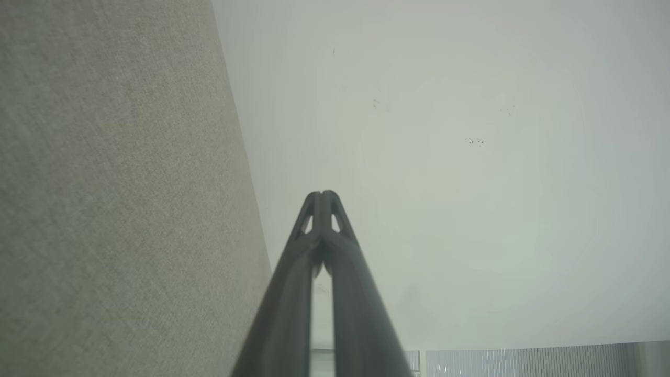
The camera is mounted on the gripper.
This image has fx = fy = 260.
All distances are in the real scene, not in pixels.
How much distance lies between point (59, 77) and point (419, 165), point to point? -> 630 millimeters
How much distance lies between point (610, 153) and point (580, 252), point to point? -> 341 millimeters
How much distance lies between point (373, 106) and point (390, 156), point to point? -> 135 millimeters
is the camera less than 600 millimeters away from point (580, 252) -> No
